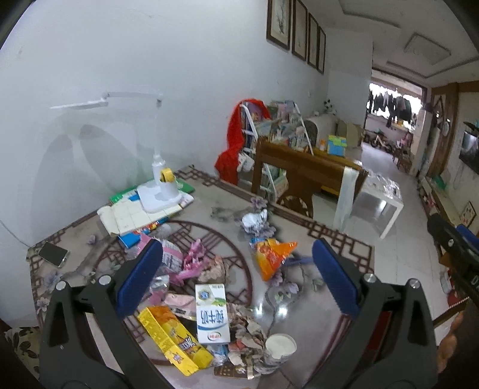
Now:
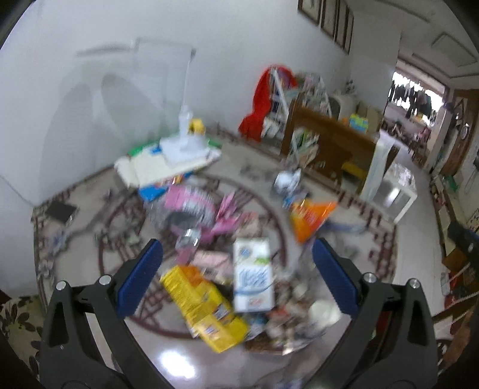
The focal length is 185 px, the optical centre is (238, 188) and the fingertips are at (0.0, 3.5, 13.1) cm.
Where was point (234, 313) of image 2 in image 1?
[199, 344]
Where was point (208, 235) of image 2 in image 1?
[177, 279]
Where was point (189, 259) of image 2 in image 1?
[161, 299]
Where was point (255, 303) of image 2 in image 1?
[214, 337]
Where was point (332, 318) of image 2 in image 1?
[288, 349]
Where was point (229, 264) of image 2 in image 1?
[195, 304]
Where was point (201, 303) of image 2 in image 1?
[169, 335]
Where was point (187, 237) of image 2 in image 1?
[159, 280]
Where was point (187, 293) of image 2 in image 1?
[157, 327]
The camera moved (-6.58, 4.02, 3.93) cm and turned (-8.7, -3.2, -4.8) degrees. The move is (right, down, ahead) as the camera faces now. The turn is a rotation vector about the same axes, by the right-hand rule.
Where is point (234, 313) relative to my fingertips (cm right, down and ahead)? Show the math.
Match in image 1: (199, 344)
Lens distortion: too large to triangulate
Depth by eye ~ 22.2 cm
Right of the camera ~ -0.6 cm
Down from the camera ~ 18.1 cm
Offset = (right, down, depth) - fingertips = (-0.6, 18.1, 22.2) - (0.0, 3.5, 13.1) = (-0.6, 14.6, 9.1) cm
Is that point where the fingertips would close? no
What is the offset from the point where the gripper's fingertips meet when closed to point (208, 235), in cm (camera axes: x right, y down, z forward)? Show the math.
Match in image 1: (177, 279)
Lens distortion: too large to triangulate
Depth by eye ~ 33.9 cm
Right of the camera ~ -5.7 cm
Down from the camera ~ 9.0 cm
Offset = (right, down, depth) - fingertips = (-5.7, 9.0, 33.9) - (0.0, 3.5, 13.1) = (-5.7, 5.5, 20.8) cm
Is that point where the fingertips would close? no
